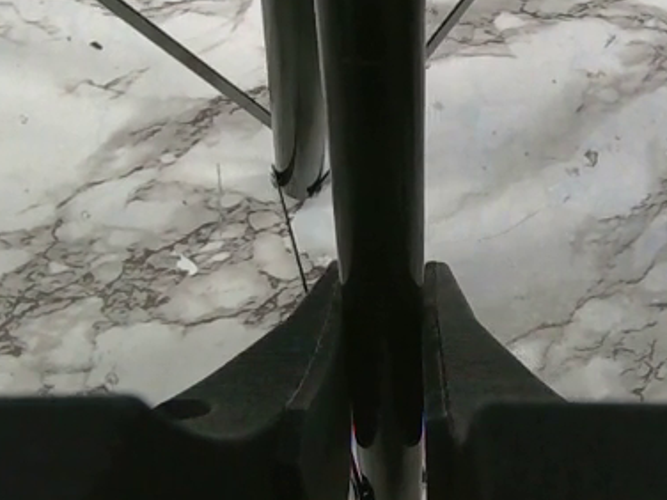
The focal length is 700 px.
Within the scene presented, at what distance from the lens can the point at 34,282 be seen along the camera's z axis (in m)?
0.287

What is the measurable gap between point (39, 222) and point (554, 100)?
0.753 ft

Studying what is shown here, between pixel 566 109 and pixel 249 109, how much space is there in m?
0.147

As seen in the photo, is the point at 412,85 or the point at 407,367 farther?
the point at 407,367

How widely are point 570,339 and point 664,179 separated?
91 mm

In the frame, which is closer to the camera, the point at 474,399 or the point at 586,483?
the point at 586,483

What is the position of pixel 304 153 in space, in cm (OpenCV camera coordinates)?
(-1.1, -3.7, 26.3)

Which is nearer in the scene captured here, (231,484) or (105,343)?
(231,484)

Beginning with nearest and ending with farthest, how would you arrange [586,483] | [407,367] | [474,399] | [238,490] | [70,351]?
[586,483]
[238,490]
[474,399]
[407,367]
[70,351]

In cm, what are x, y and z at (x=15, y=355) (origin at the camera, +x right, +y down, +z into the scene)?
(-11.8, 3.9, 28.1)

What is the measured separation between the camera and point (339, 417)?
0.335ft

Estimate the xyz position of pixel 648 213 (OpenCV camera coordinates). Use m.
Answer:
(0.145, -0.016, 0.305)

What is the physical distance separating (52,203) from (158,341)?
0.072 metres

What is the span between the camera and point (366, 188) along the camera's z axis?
91 millimetres

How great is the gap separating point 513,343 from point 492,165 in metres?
0.079

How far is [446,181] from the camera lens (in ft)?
0.998

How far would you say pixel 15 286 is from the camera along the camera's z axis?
287 mm

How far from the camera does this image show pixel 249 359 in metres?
0.096

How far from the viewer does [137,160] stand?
0.301 m

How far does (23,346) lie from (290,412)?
23.5cm

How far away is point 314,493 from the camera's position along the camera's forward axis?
3.22 inches

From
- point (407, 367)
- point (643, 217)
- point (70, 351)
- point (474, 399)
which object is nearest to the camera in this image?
point (474, 399)

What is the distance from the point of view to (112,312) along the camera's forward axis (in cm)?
28.6
